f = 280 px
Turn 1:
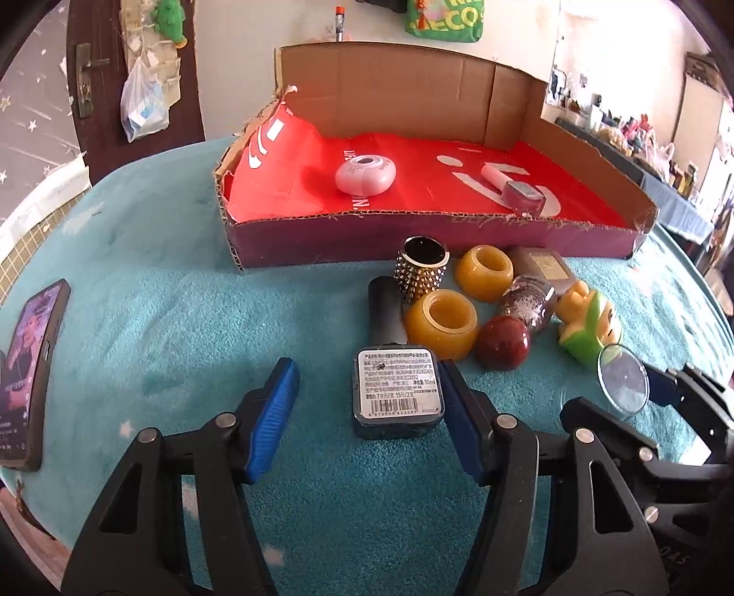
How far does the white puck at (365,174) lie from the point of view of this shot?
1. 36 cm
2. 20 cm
2.
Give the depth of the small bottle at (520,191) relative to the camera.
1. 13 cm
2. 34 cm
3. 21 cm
3.
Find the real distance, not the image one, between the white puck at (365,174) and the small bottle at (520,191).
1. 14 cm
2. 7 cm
1.
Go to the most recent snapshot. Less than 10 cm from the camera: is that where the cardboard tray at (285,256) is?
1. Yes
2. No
2.
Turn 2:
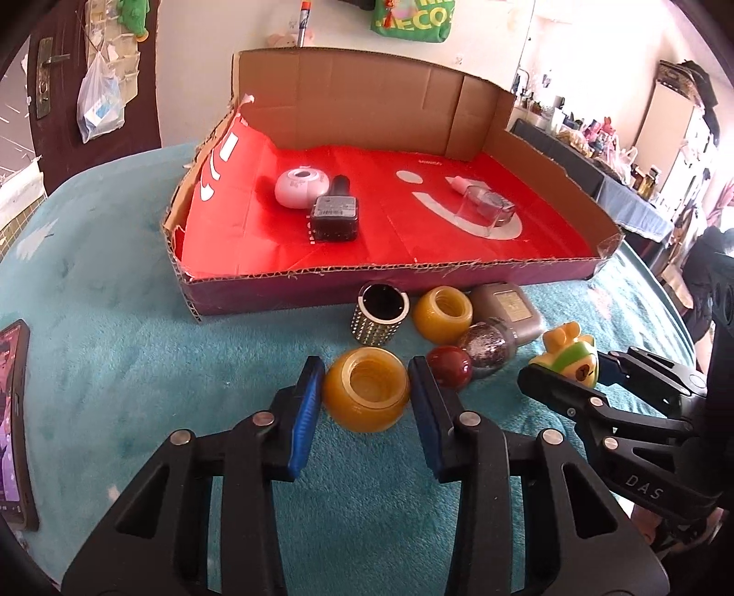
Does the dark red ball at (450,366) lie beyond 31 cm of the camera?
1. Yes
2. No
2.
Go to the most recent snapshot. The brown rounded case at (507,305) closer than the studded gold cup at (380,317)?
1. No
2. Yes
1.
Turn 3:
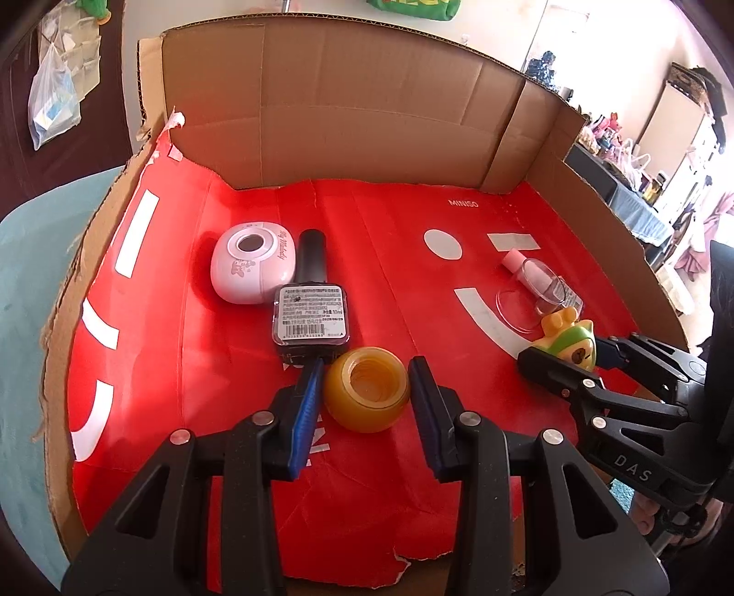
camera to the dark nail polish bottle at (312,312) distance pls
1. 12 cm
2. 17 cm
1.
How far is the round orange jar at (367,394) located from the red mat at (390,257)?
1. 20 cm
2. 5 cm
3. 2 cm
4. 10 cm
4.
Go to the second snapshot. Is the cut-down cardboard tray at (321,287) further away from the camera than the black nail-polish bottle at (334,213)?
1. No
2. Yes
1.
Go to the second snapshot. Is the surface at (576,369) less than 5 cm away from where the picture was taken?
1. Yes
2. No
2.
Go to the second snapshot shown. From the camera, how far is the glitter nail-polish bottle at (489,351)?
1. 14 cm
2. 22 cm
1.
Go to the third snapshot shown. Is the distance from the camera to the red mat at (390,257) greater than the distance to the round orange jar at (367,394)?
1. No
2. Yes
2.
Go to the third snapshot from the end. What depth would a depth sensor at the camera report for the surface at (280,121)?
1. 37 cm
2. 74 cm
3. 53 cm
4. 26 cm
4.
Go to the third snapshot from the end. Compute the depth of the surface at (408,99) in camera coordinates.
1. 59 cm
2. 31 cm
2.
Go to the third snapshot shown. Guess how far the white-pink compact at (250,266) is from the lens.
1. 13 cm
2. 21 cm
1.
